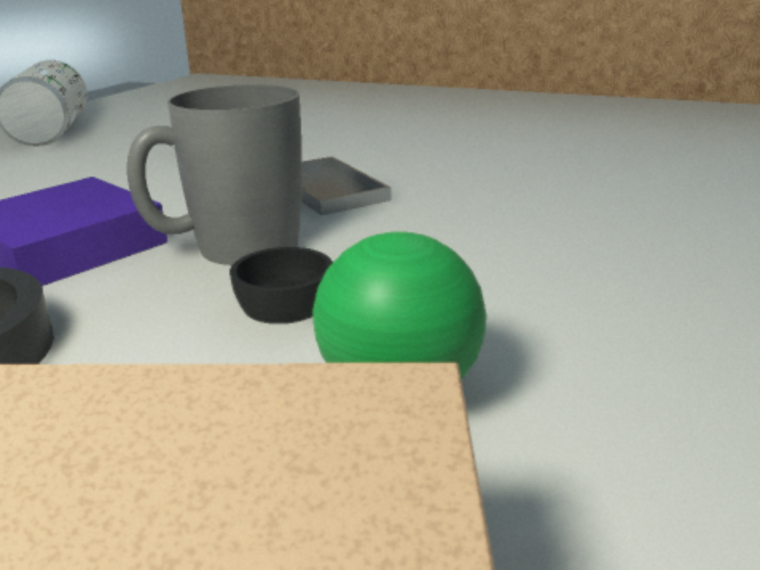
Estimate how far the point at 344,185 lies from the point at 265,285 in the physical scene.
0.175 metres
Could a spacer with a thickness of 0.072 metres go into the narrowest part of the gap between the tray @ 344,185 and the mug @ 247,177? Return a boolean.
False
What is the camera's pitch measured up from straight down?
64°
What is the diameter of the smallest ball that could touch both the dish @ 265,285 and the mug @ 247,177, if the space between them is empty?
0.024 metres
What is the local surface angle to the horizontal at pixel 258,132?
89°
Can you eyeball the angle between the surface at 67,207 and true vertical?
90°
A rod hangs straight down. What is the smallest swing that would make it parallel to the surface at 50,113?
0°
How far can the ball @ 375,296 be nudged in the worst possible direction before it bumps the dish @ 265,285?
0.037 metres
